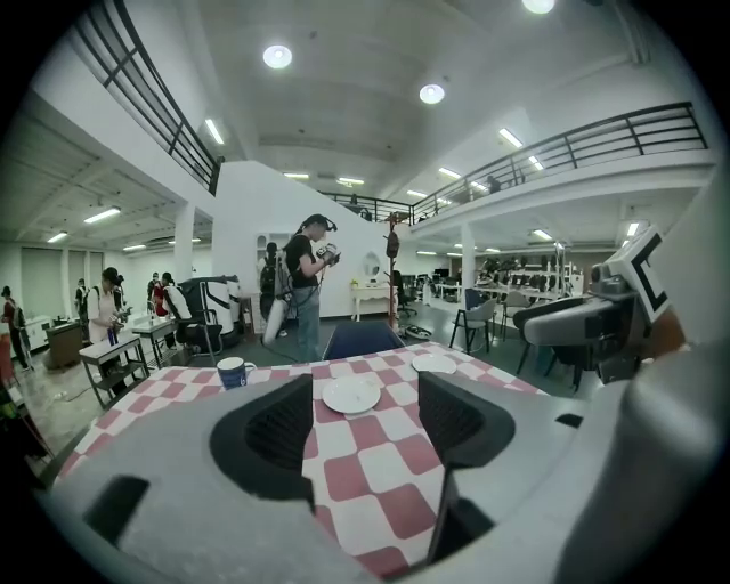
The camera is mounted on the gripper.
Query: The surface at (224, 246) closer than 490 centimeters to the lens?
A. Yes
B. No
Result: A
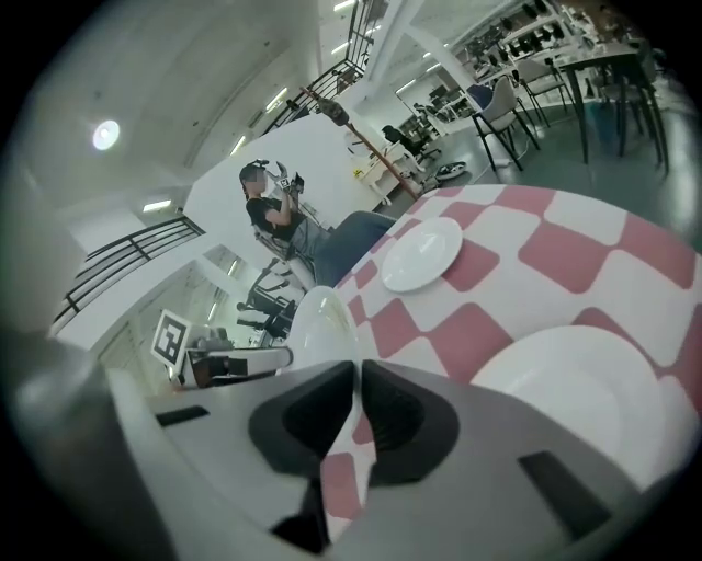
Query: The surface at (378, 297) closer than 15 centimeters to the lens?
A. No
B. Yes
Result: A
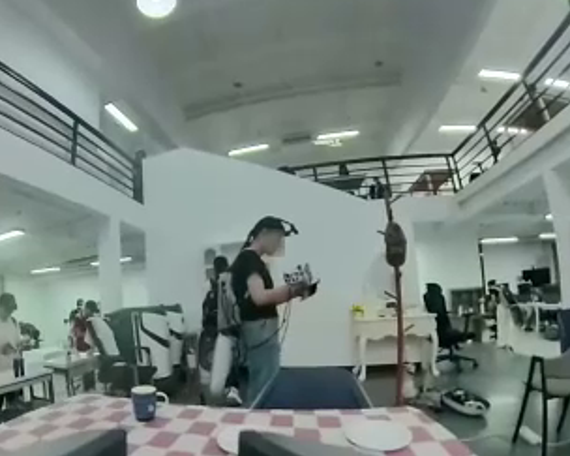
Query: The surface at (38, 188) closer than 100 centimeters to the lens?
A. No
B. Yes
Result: A
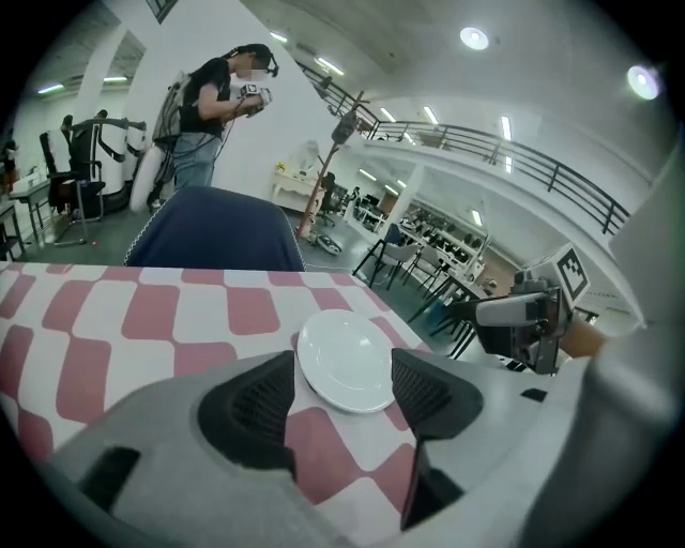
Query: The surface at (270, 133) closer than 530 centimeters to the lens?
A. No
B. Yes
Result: B
